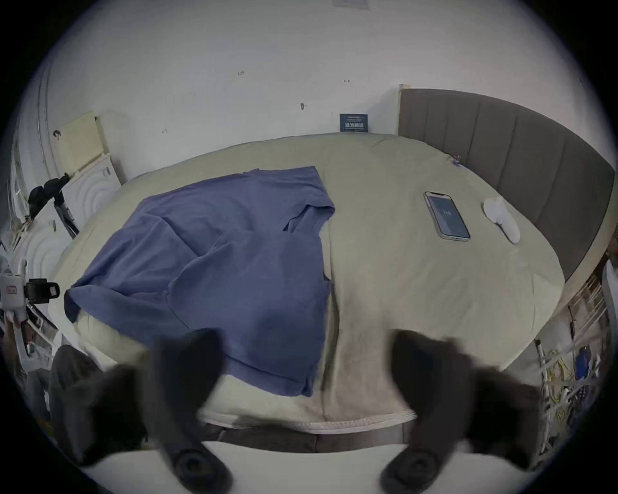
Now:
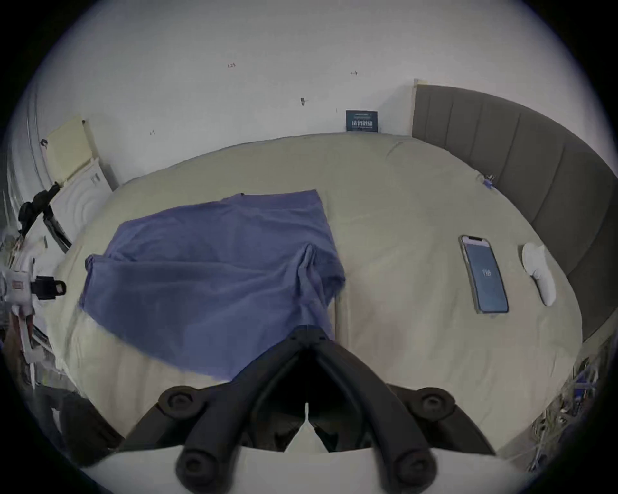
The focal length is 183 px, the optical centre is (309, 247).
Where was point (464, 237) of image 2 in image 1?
[428, 193]
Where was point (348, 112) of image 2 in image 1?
[341, 115]
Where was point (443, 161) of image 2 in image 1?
[420, 149]
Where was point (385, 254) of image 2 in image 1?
[364, 200]
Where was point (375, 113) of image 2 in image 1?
[365, 116]
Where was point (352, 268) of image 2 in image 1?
[340, 206]
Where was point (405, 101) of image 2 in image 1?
[392, 104]
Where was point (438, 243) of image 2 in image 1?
[406, 195]
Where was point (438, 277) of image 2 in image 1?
[406, 212]
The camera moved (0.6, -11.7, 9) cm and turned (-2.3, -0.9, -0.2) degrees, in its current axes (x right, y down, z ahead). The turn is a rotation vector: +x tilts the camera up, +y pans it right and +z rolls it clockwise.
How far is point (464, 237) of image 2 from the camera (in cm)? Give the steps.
Same point in image 1: (428, 193)
Lens distortion: too large to triangulate
Depth by eye ≈ 24.3 cm
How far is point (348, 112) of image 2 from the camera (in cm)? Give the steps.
Same point in image 1: (341, 115)
Lens distortion: too large to triangulate
Depth by eye ≈ 77.8 cm
